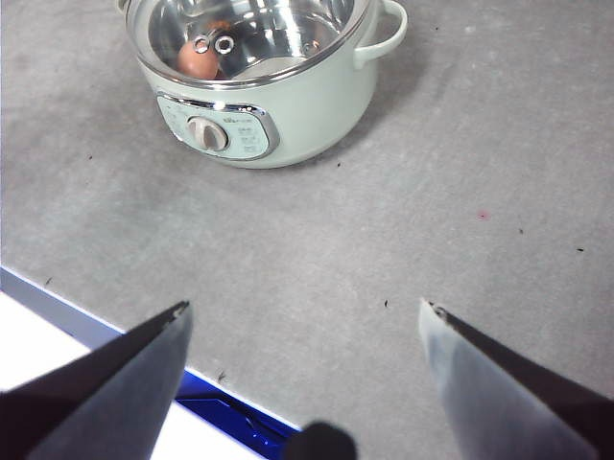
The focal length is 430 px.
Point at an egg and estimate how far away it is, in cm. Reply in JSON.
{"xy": [195, 64], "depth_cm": 45.8}
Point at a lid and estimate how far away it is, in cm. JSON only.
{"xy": [205, 43], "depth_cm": 47.4}
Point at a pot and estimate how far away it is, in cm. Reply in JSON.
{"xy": [261, 81], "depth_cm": 35.9}
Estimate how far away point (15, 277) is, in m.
0.451
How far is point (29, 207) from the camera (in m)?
0.490
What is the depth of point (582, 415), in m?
0.069
